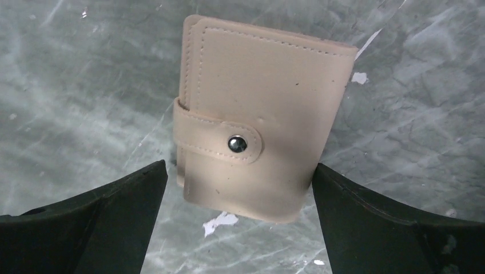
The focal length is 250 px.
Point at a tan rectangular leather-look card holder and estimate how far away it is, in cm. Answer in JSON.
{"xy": [265, 76], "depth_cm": 10.8}
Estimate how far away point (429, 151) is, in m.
0.14
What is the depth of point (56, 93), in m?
0.15
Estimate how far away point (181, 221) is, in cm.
18.5
